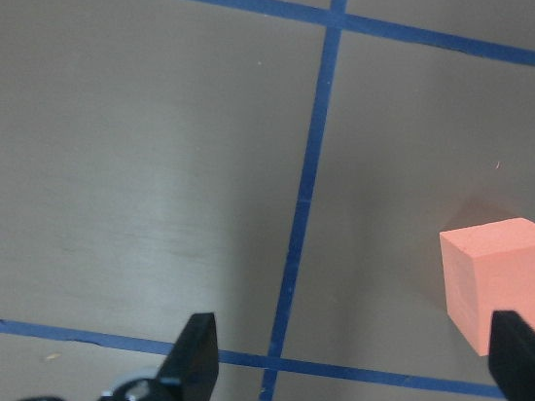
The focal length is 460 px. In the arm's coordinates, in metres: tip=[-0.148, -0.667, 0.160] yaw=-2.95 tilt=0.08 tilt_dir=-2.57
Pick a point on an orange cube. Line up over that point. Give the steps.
Orange cube: pixel (511, 264)
Where the gripper would land: (324, 229)
Gap right in the picture ≈ 0.105 m
Gap up in the picture ≈ -0.010 m
Picture right, in the arm's axes = (cos(yaw), sin(yaw)) = (cos(-2.95), sin(-2.95)) = (-0.982, -0.190)
Picture up, in the arm's axes = (-sin(yaw), cos(yaw)) = (0.190, -0.982)
Move = gap right · picture right + gap up · picture up = 0.105 · (-0.982, -0.190) + (-0.010) · (0.190, -0.982) = (-0.105, -0.010) m
Target = tip + move = (-0.148, -0.667) + (-0.105, -0.010) = (-0.253, -0.677) m
Distance to move = √((-0.105)² + (-0.010)²) = 0.105 m
Lined up already (within 0.02 m)? 0.105 ≥ 0.02, so no
